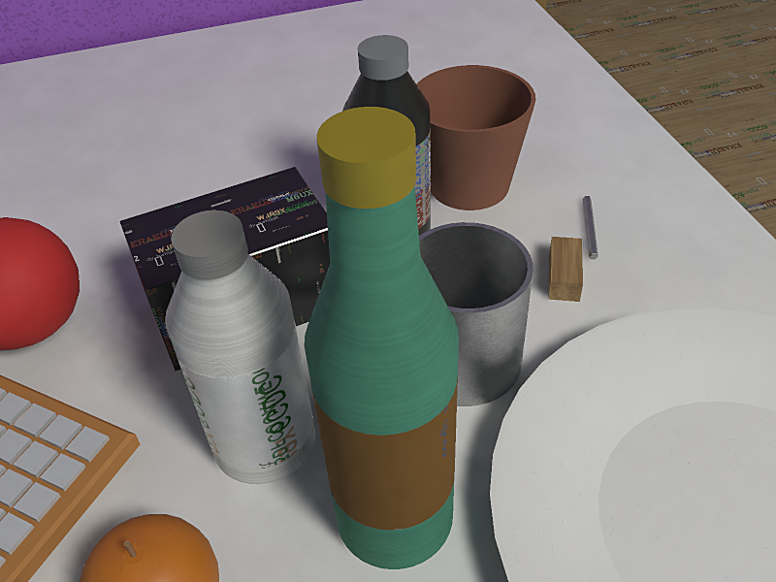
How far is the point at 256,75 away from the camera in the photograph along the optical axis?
717 millimetres

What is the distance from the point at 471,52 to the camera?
28.69 inches

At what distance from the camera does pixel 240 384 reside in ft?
1.161

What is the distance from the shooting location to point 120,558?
329 mm

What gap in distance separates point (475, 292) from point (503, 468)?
12.0 cm

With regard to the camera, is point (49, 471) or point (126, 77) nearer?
point (49, 471)

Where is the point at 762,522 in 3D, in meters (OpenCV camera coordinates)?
(0.185, 0.114, 0.383)

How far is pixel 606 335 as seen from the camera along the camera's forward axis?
0.449m

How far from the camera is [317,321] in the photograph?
28.4cm

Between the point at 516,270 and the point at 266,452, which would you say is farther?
the point at 516,270

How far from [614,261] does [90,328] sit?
0.348m

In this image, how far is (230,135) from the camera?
649mm

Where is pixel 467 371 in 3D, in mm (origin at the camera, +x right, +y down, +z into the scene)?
(43, 44, 422)

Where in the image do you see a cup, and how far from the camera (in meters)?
(475,154), 0.520 meters

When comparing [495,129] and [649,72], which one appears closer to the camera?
[495,129]

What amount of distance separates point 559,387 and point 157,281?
22.9 centimetres

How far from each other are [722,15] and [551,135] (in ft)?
7.634

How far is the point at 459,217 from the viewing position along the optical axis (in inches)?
22.11
